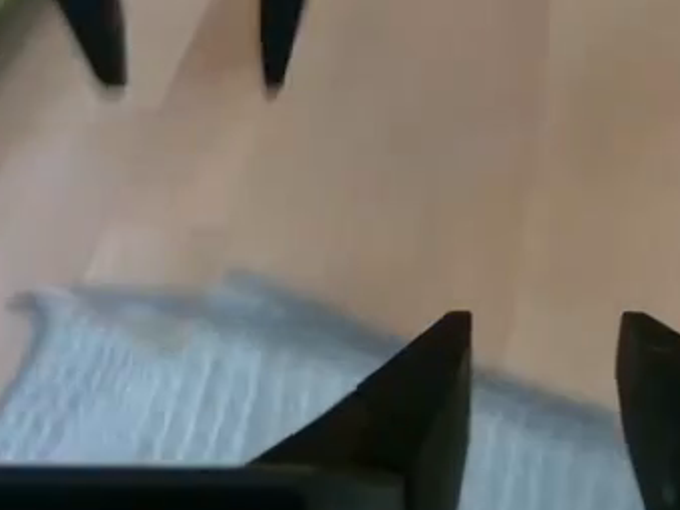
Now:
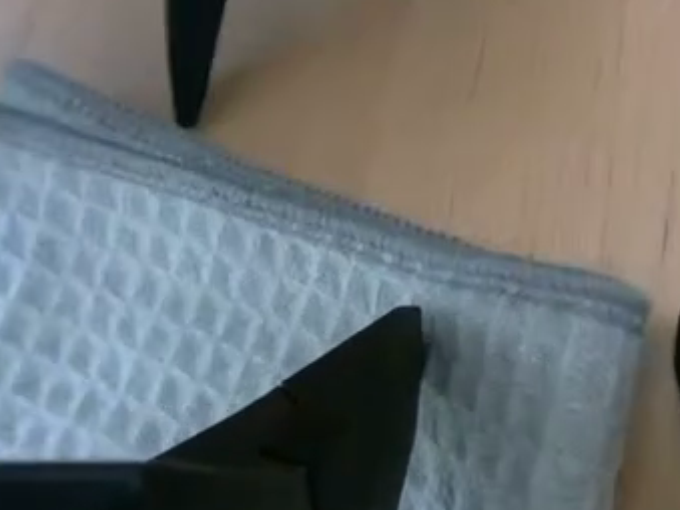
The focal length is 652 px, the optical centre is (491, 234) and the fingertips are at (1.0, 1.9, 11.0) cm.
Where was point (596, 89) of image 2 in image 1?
out of view
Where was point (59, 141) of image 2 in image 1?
[266, 332]
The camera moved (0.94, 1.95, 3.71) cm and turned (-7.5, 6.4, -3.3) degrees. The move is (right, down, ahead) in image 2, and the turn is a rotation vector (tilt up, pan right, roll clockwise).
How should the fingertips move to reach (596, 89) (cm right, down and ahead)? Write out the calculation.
Same point in image 1: out of view, so can't triangulate
Estimated depth ~ 13.1 cm
Right of the camera = (x - centre x) * depth / focal length = (596 - 491) * 13.1 / 652 = 2.1 cm
Down from the camera = (y - centre y) * depth / focal length = (89 - 234) * 13.1 / 652 = -2.9 cm
From the fingertips = (right, down, depth) - fingertips = (2.1, -2.9, 13.1) - (1.0, 1.9, 11.0) = (1.1, -4.8, 2.1) cm
Between the fingers? no
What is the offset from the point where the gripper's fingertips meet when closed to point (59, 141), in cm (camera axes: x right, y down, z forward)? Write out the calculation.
Same point in image 1: (266, 332)
Lens distortion: small
Corrected for the turn = (266, 332) rotated by (7.5, -6.4, 3.3) degrees = (181, 233)
Shift in x = 181 - 59 = 122 px
Pixels from centre = 181 - 491 = -310 px
Depth = (focal length * move right - pixels from centre * move ahead) / shift = (652 * 0.94 - (-310) * 3.71) / 122 = (612.88 - (-1150.1)) / 122 = 1762.98 / 122 = 14.5 cm
Right of the camera ~ -9.8 cm
Down from the camera ~ -2.1 cm
From the fingertips = (right, down, depth) - fingertips = (-9.8, -2.1, 14.5) - (1.0, 1.9, 11.0) = (-10.8, -4.0, 3.5) cm
Between the fingers? no
